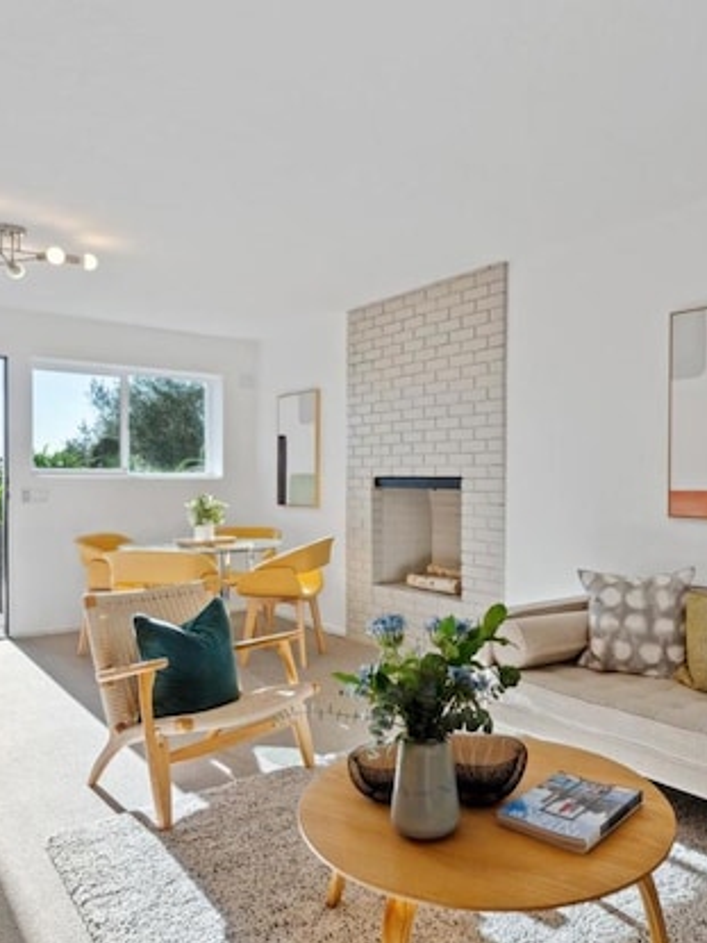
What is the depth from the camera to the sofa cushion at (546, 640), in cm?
310.9
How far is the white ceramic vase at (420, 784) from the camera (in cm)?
167.6
